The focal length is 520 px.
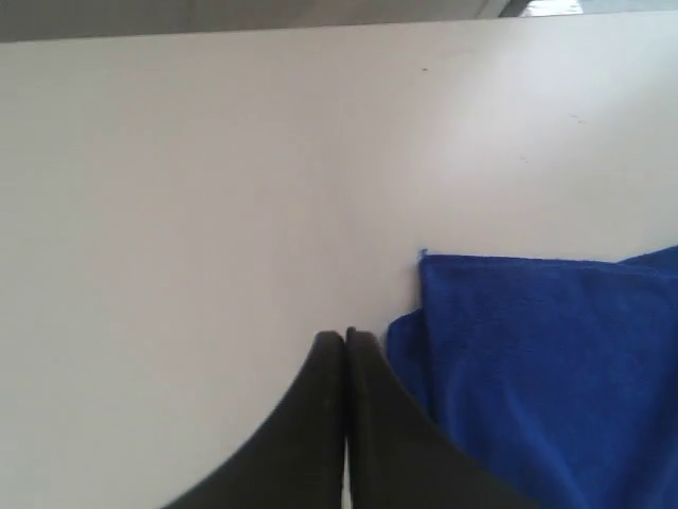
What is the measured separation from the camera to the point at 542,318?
31.9 centimetres

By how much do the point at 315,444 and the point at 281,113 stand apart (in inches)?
11.55

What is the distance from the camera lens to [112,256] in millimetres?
284

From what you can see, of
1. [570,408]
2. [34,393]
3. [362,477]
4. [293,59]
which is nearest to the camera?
[362,477]

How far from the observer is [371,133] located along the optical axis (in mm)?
349

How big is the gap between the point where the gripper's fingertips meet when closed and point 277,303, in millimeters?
182

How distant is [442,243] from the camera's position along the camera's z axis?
12.95 inches

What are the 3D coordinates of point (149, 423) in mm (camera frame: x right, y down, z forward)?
(-92, 94, 257)

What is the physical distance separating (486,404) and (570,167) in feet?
0.60

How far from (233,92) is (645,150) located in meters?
0.31

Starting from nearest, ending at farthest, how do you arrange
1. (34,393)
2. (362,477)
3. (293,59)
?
(362,477) → (34,393) → (293,59)

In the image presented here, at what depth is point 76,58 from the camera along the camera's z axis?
328 millimetres

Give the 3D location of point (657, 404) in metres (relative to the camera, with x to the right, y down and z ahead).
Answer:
(0.193, 0.105, 0.318)

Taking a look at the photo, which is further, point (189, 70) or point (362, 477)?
point (189, 70)

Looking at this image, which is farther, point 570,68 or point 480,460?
point 570,68

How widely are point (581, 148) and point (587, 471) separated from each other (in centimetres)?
21.6

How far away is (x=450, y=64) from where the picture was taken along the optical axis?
1.268 ft

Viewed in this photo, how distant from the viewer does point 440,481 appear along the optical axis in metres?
0.06

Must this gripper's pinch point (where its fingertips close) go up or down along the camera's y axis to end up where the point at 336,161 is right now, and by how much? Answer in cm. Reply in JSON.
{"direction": "up", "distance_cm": 7.7}

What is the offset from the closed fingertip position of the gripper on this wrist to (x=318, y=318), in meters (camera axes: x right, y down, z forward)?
(-0.012, 0.019, 0.181)

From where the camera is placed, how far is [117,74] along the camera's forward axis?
33.0 cm

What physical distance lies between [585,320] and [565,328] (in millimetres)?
16

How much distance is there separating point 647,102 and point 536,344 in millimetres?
240

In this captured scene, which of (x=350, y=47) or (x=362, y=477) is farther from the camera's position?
(x=350, y=47)

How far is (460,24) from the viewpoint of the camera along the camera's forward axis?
40.7cm

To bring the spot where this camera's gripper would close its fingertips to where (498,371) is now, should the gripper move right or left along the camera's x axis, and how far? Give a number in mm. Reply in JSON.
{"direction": "right", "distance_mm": 91}

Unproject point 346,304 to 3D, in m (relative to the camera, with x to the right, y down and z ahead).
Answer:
(0.006, 0.044, 0.307)
